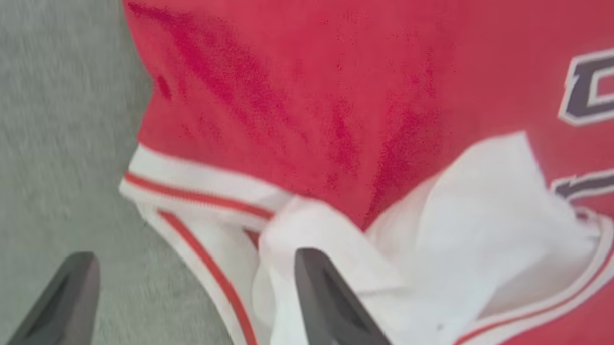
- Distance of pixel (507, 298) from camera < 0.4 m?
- Yes.
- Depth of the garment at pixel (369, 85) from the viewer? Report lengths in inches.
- 6.7 in.
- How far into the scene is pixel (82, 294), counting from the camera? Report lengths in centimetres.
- 8.6 cm.
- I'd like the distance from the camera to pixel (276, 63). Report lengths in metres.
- 0.159 m.
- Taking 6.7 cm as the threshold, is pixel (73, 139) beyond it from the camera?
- Yes.
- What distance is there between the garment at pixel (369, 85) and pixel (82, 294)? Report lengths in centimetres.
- 11.7 cm.
